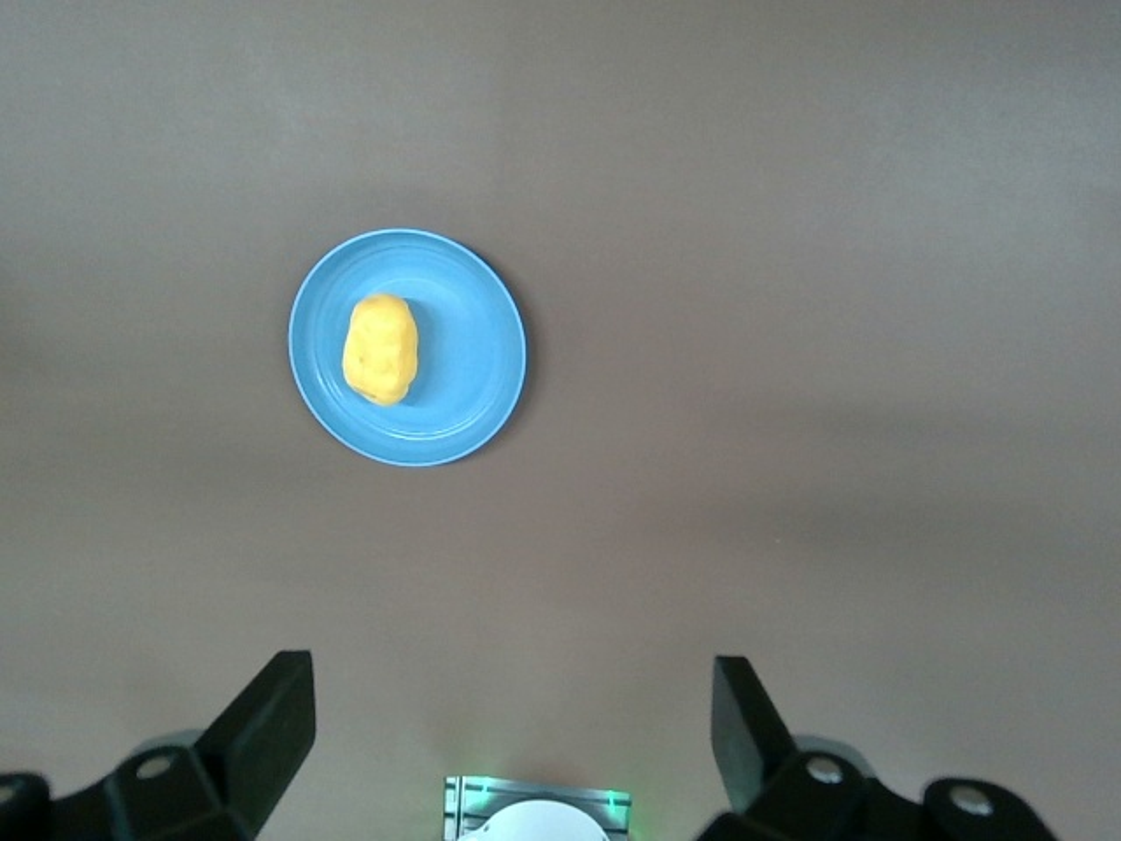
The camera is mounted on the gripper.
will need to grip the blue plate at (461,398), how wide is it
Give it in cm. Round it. 20
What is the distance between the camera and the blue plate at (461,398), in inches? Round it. 23
